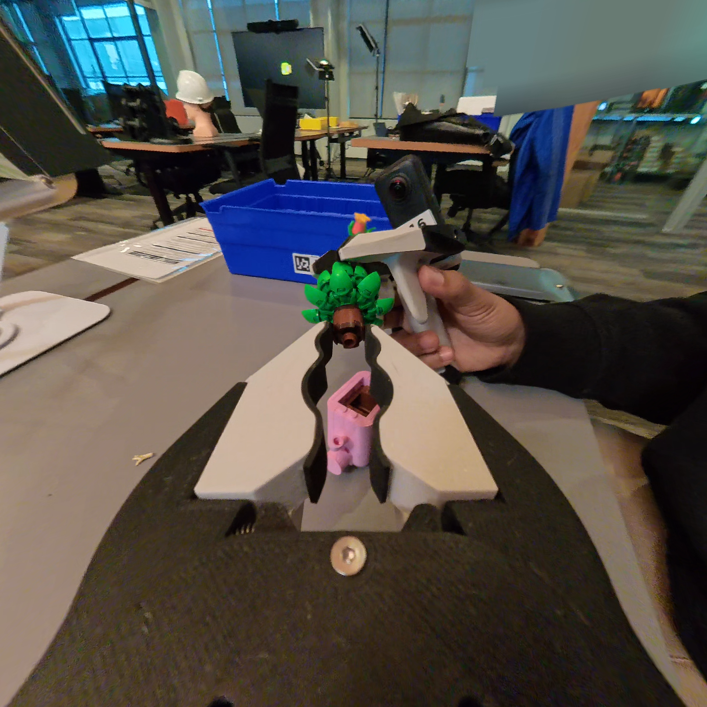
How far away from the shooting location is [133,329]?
345 mm

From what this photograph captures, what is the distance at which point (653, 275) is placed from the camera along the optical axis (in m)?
2.069

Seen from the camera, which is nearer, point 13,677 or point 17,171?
point 13,677

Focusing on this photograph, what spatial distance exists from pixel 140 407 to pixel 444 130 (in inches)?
61.44

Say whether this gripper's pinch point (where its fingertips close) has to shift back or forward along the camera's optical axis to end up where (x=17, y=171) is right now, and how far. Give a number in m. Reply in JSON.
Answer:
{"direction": "forward", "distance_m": 0.125}

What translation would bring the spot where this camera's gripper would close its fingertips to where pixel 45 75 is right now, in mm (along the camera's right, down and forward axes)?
(-362, -312, 196)

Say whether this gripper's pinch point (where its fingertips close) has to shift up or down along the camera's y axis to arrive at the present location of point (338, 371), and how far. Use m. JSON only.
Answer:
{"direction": "down", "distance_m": 0.033}

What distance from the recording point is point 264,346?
0.325 metres

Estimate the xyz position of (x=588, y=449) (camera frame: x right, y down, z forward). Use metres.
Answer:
(0.181, 0.074, 0.228)

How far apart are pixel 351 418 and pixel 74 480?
19.9 cm

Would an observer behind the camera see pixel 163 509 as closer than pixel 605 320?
Yes

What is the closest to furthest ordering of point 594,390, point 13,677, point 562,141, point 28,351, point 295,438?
1. point 295,438
2. point 13,677
3. point 594,390
4. point 28,351
5. point 562,141

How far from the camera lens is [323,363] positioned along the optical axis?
0.338ft

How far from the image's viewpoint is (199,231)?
0.626 m

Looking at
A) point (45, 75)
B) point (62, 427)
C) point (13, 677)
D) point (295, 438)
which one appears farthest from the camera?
point (45, 75)

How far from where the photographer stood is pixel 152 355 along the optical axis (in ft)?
1.019

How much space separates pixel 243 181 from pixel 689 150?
6.044m

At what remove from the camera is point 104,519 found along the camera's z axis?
0.186 m

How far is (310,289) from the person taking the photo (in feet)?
0.487

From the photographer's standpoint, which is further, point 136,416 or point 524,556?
point 136,416

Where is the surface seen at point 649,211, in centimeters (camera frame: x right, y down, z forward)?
(339.0, -162.8, 339.4)

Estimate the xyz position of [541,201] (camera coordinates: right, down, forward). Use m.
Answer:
(1.073, -0.871, 1.696)

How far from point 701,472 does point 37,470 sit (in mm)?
433

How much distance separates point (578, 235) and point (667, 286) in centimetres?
102.4

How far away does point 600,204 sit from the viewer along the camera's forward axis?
366.7 cm

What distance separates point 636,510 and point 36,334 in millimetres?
574

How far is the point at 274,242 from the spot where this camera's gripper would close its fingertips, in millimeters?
309
